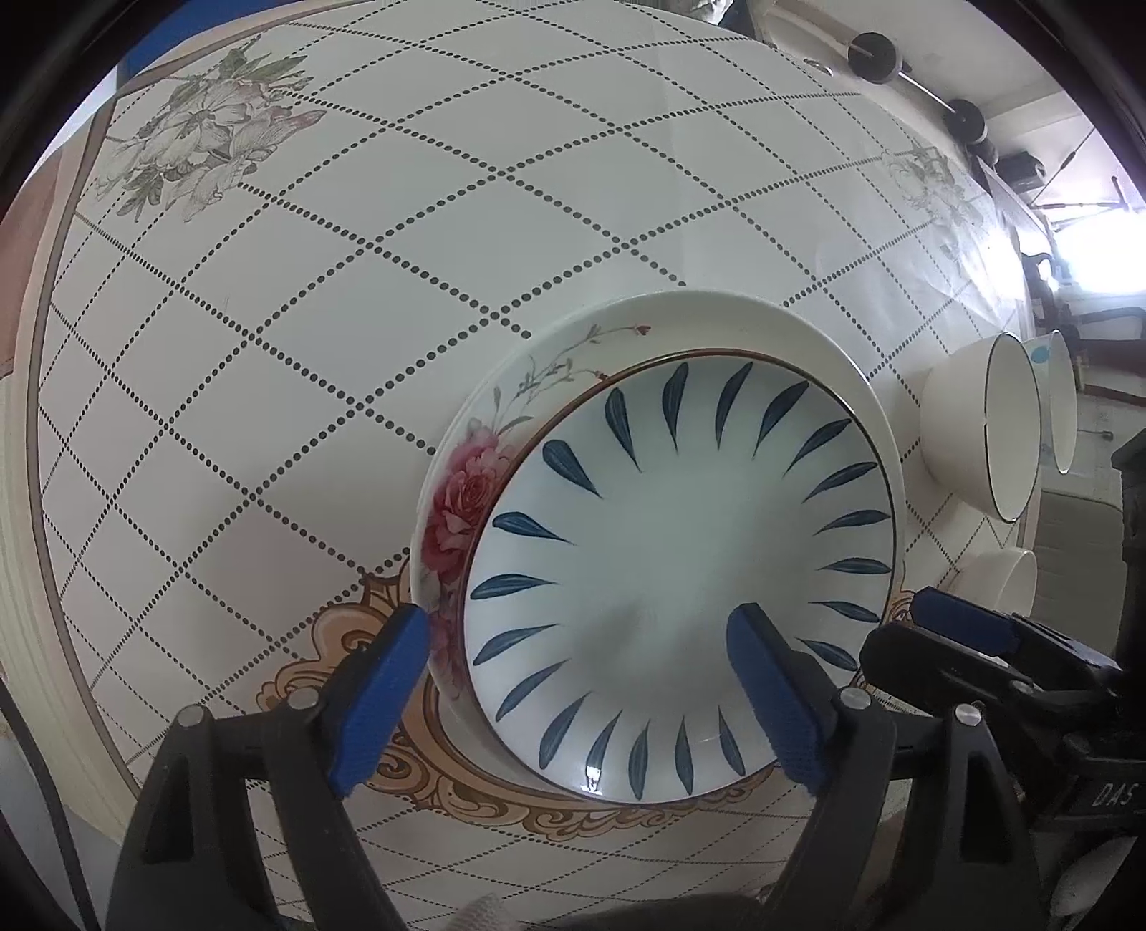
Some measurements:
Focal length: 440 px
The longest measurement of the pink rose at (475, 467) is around 0.044m.
